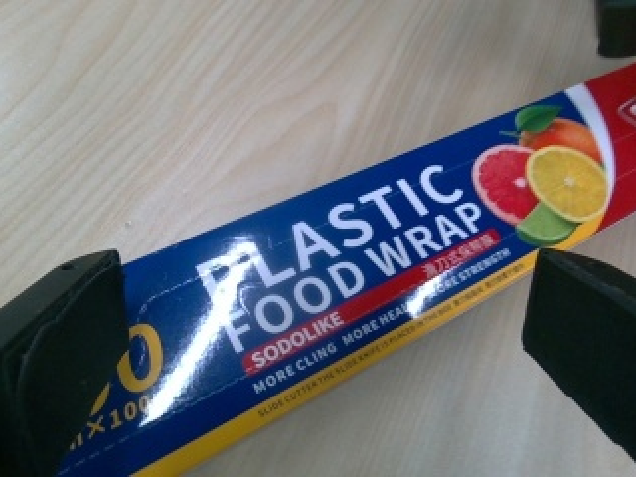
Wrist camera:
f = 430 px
From where the picture was taken, point [106, 352] is about 77 millimeters away.
The estimated depth of point [394, 289] from the camera is 121 millimeters.
Along the camera's viewing axis, point [551, 370] is 88 millimeters out.
